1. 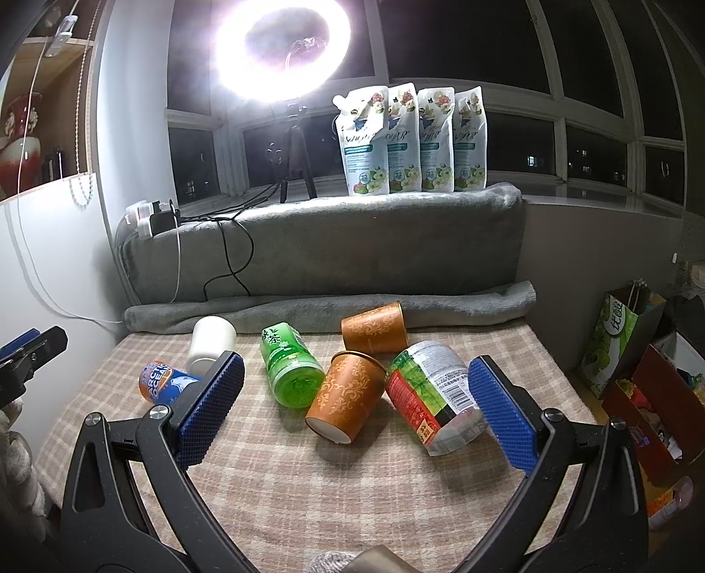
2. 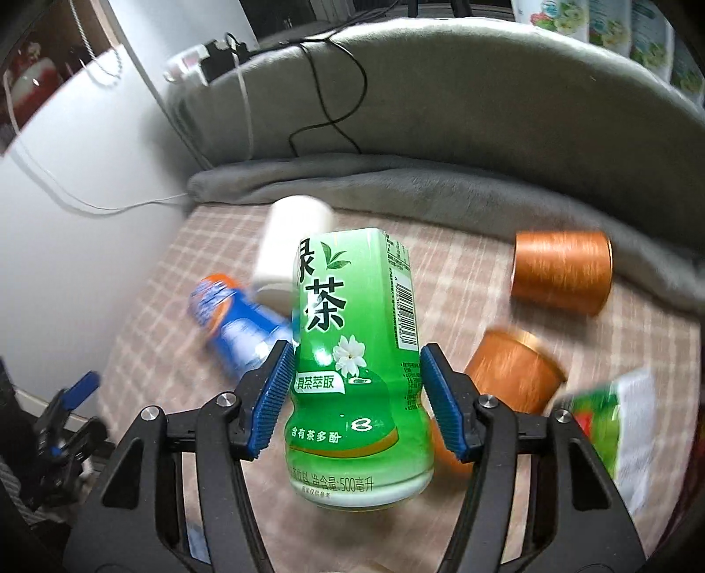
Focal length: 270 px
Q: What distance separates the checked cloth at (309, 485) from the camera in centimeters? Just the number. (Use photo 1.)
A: 20.0
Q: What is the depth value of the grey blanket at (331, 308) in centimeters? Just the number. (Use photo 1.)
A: 43.0
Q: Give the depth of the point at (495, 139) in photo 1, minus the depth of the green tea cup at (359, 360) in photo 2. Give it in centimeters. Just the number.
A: 90.9
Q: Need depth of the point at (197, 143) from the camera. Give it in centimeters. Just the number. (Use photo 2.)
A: 39.8
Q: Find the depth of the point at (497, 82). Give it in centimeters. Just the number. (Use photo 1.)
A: 87.0
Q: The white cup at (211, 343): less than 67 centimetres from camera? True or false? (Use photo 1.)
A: True.
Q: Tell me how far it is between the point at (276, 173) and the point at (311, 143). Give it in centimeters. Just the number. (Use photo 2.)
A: 6.7
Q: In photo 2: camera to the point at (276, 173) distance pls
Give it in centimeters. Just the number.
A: 34.4
